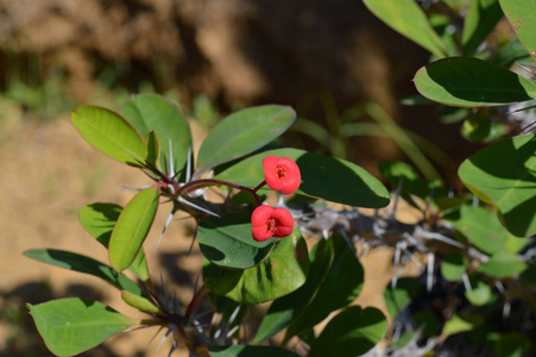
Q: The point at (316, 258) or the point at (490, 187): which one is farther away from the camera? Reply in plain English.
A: The farther one is the point at (316, 258).
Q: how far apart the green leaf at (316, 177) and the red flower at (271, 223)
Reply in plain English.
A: The distance is about 3.3 cm.
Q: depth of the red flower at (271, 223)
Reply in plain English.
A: 24.0 cm, roughly.
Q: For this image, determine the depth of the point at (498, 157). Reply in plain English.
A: Maybe 25.4 cm.
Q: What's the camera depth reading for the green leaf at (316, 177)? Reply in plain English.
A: The camera is 26.6 cm from the green leaf at (316, 177).
